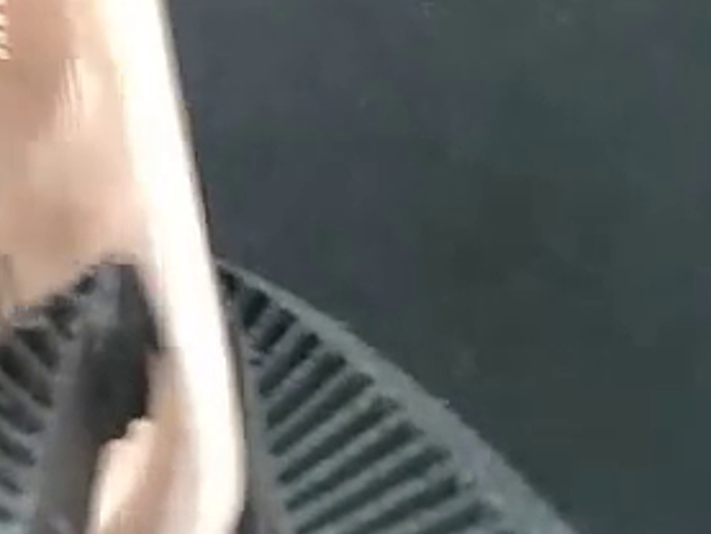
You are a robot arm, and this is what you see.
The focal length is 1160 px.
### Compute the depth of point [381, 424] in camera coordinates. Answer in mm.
103 mm

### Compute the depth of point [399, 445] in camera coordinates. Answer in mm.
102 mm

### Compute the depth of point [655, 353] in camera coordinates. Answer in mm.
256 mm

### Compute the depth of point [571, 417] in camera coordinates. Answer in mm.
250 mm

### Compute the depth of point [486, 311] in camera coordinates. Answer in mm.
255 mm

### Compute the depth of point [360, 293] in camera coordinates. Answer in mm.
253 mm

